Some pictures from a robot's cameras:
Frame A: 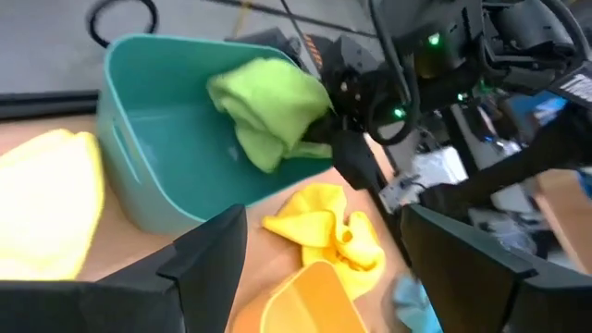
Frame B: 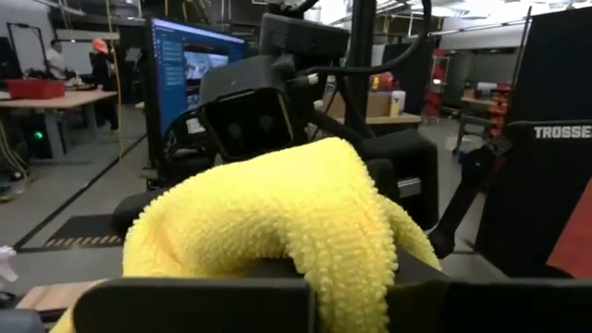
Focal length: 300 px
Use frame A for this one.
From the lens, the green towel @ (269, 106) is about 13.6 in away.
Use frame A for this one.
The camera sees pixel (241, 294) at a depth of 14.7 in.
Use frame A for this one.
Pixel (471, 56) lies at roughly 9.9 in from the camera.
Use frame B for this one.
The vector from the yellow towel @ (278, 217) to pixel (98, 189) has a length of 149.4 in.
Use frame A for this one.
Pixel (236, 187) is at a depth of 16.7 in.
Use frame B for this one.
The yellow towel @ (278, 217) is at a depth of 2.6 in.
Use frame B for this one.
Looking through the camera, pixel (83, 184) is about 130.2 in away.
